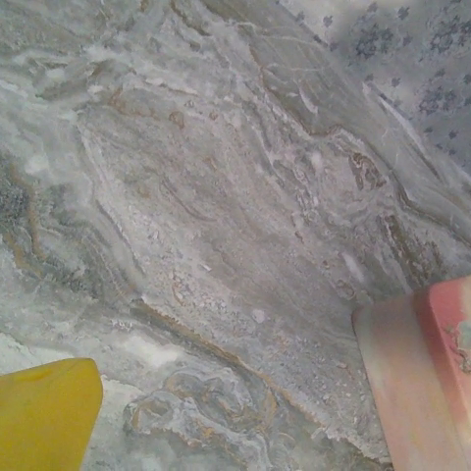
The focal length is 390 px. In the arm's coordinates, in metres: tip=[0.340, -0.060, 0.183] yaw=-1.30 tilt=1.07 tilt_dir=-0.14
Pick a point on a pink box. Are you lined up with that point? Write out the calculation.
Pink box: at (428, 340)
Going straight down, the gripper lands at: (110, 405)
Gap right in the picture: about 0.185 m
Gap up in the picture: about 0.046 m
Picture right, in the arm's axes = (cos(yaw), sin(yaw)) = (cos(-1.30), sin(-1.30)) = (0.267, -0.964)
Picture up, in the arm's axes = (-sin(yaw), cos(yaw)) = (0.964, 0.267)
Move = gap right * picture right + gap up * picture up = 0.185 * (0.267, -0.964) + 0.046 * (0.964, 0.267) = (0.094, -0.166) m
Goal = tip + move = (0.340, -0.060) + (0.094, -0.166) = (0.434, -0.226) m
Distance to move = sqrt(0.094^2 + (-0.166)^2) = 0.191 m
Lined up (within 0.02 m)? 0.191 >= 0.02, so no
